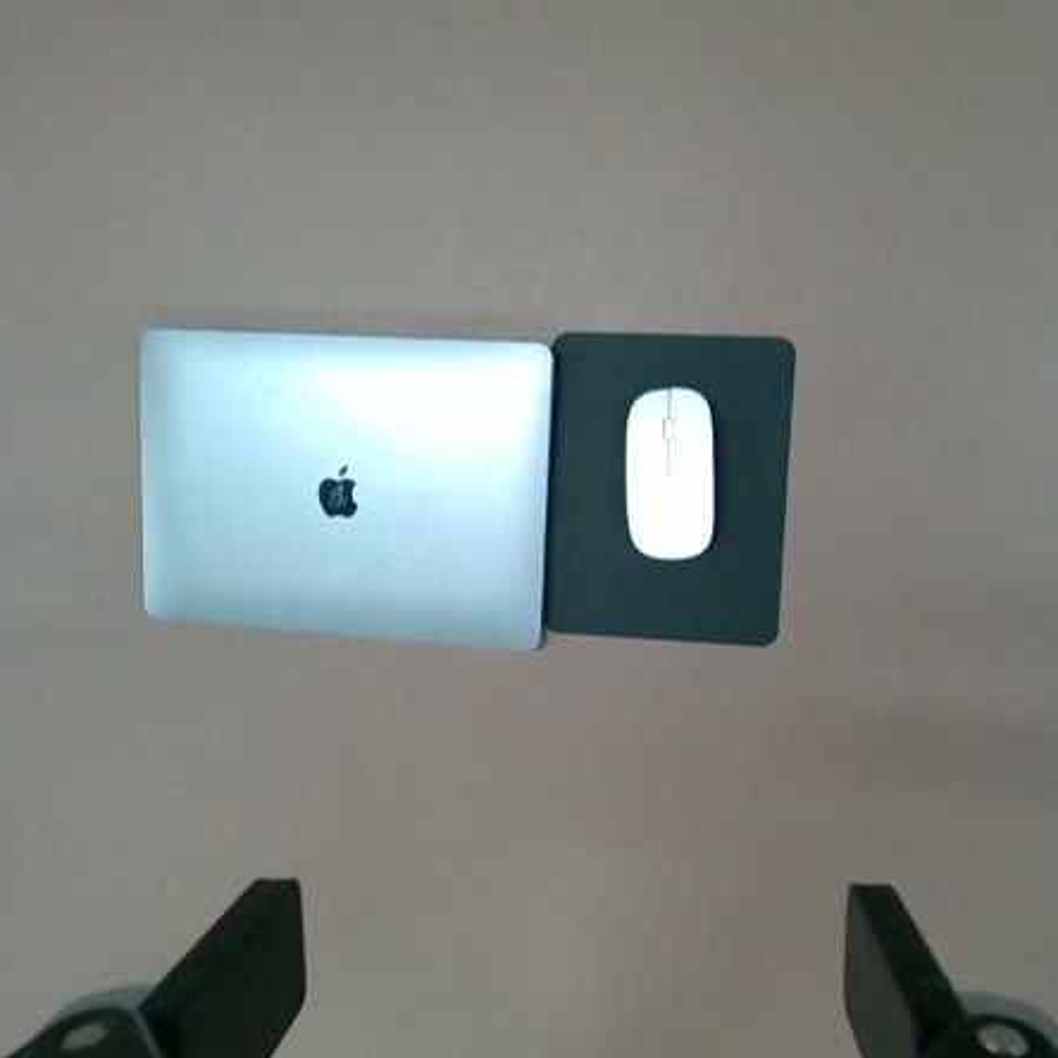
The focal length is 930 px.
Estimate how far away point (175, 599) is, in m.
0.68
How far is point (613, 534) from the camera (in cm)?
63.9
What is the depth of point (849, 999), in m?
0.15
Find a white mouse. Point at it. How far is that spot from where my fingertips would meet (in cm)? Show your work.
Where the fingertips would meet: pixel (573, 931), depth: about 16.4 cm
White mouse: pixel (668, 434), depth: about 61.2 cm
Ahead = object depth - fingertip depth = 61.2 - 16.4 = 44.8 cm
Right of the fingertips: about 3.4 cm
Down from the fingertips: about -16.0 cm
Total distance = sqrt(ahead^2 + right^2 + down^2) = sqrt(44.8^2 + 3.4^2 + (-16.0)^2) = 47.7 cm
